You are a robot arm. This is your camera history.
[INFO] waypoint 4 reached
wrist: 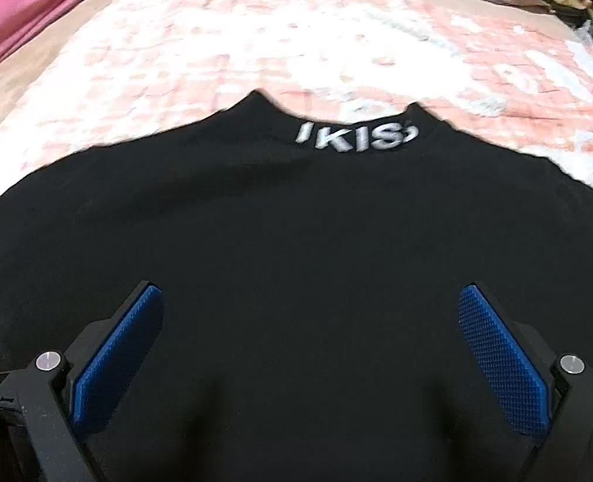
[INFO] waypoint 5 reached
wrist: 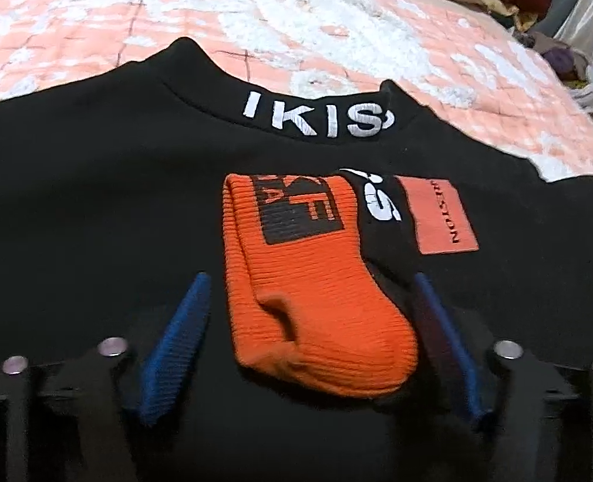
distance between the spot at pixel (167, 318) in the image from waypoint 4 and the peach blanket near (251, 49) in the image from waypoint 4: 29 centimeters
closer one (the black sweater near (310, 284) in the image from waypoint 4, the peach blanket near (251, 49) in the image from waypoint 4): The black sweater
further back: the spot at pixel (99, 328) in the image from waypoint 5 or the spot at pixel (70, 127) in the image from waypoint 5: The spot at pixel (70, 127) in the image from waypoint 5
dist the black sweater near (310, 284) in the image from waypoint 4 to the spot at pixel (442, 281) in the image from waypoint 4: 8 centimeters
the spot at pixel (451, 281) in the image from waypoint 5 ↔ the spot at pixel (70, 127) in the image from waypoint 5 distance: 16 centimeters
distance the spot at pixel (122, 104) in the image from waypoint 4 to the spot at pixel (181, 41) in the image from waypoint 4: 12 centimeters
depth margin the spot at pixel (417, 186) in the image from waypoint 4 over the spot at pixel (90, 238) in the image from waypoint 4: 4 centimeters
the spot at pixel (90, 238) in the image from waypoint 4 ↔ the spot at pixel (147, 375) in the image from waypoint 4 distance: 9 centimeters
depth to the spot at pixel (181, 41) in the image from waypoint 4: 35 centimeters
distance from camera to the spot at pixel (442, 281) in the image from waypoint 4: 20 centimeters
